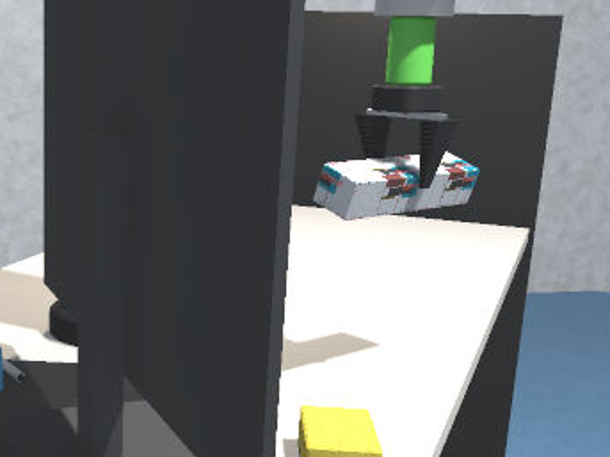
the box at x=392, y=185 depth: 100 centimetres.
measured depth of the spot at pixel x=200, y=450: 64 centimetres.
camera-to-spot at pixel x=136, y=434 distance: 86 centimetres.
closest between the spot at pixel x=93, y=395 and the spot at pixel x=171, y=70: The spot at pixel x=171, y=70.
nearest to cam (the spot at pixel x=329, y=388|the spot at pixel x=143, y=40): The spot at pixel x=143, y=40.
depth of the spot at pixel x=434, y=304: 143 centimetres.
line length the spot at pixel x=143, y=40 to the spot at pixel x=93, y=395: 28 centimetres.
